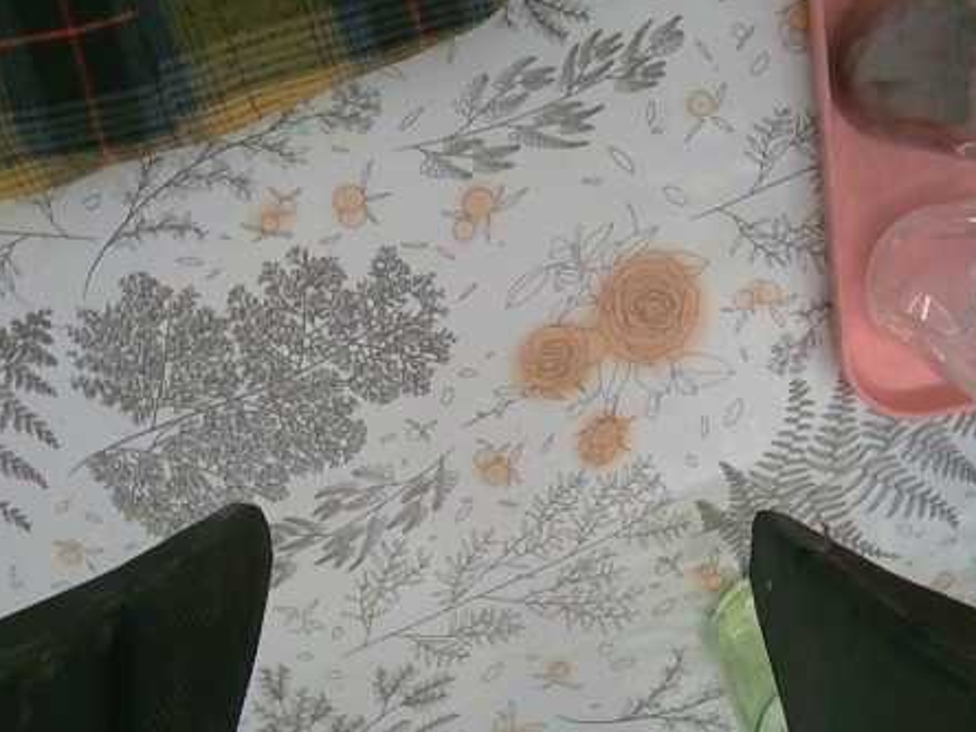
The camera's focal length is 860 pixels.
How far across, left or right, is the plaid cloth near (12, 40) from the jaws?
159 millimeters to the left
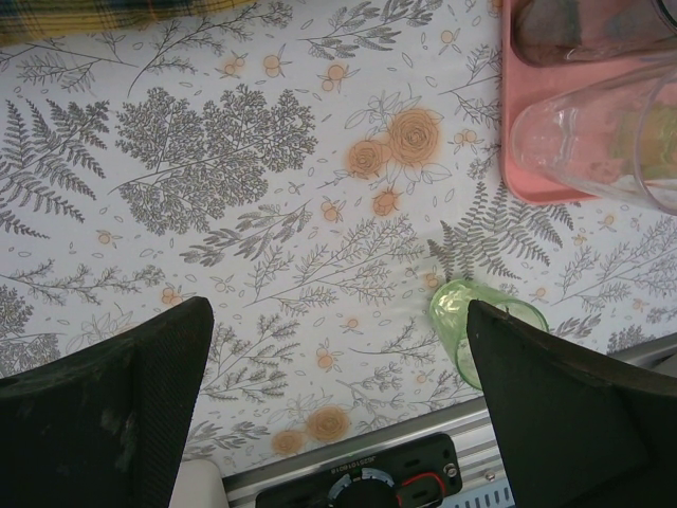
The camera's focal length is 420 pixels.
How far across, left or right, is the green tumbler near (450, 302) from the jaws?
90 millimeters to the right
